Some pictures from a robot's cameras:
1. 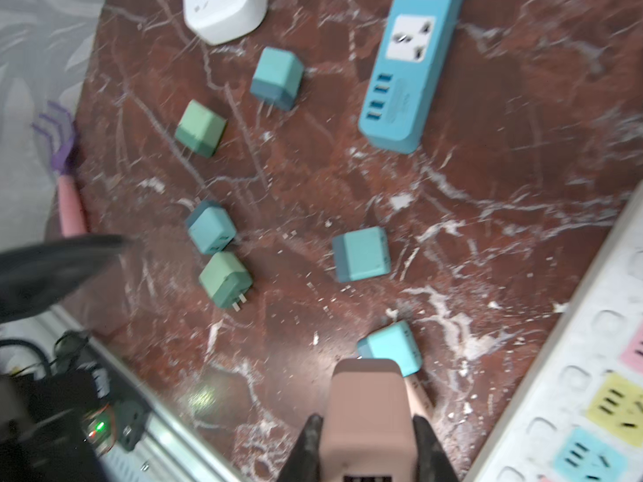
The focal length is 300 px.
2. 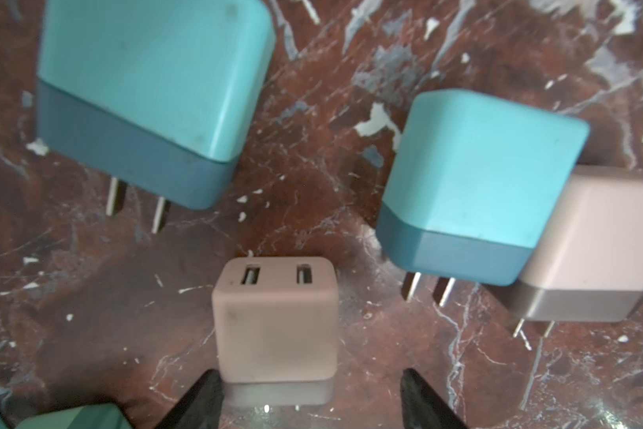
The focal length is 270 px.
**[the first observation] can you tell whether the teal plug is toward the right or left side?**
left

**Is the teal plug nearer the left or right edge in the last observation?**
right

